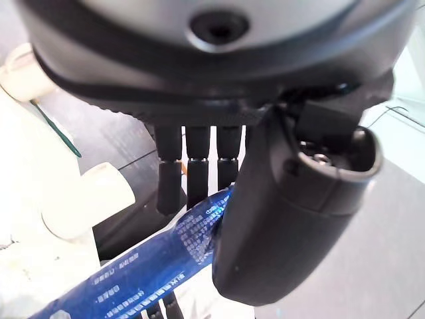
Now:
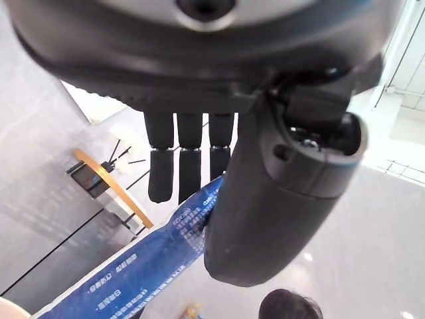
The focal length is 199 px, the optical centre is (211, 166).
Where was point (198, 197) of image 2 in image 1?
on the gripper
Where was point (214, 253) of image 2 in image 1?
on the gripper
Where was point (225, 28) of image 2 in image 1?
moved
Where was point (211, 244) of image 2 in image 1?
on the gripper
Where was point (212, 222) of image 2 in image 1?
on the gripper
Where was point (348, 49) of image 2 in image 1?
on the gripper
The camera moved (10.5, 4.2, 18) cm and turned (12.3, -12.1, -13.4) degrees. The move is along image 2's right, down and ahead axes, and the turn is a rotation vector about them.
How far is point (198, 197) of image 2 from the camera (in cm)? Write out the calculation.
Same point in image 1: it moves with the camera, so can't triangulate
Estimated depth: about 7.2 cm
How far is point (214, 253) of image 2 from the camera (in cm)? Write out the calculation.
Same point in image 1: it moves with the camera, so can't triangulate
Estimated depth: about 9.1 cm
